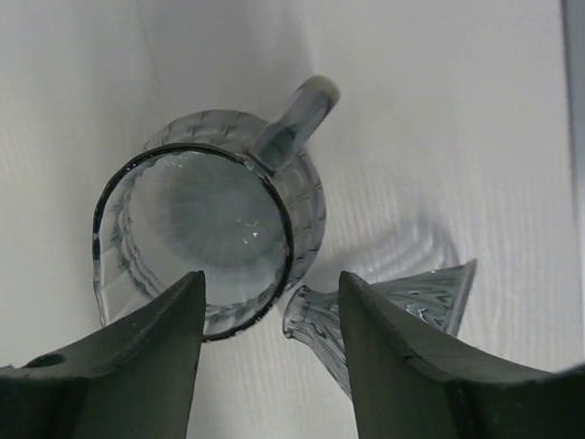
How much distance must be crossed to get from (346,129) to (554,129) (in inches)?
4.44

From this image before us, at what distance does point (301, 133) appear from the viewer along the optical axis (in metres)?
0.170

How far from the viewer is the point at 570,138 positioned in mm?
248

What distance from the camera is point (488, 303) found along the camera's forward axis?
0.842 feet

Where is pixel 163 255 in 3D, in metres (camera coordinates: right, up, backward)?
(-0.077, -0.021, -0.254)

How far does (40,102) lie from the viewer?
0.240 metres

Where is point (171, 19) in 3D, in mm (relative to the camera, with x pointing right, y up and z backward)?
(-66, 108, -233)

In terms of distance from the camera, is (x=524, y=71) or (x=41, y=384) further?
(x=524, y=71)

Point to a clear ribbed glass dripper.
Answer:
[430, 293]

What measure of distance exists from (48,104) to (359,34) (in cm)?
17.7

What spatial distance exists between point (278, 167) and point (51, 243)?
0.560 ft

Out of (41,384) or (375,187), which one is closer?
(41,384)

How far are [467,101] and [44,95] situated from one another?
0.235m

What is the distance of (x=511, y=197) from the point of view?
24.7cm

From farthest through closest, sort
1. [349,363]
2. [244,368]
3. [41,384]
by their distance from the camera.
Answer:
[244,368], [349,363], [41,384]

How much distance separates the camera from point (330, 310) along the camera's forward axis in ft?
0.771

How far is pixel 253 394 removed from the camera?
0.880 feet

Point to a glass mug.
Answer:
(203, 228)

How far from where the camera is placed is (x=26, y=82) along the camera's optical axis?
0.239 m
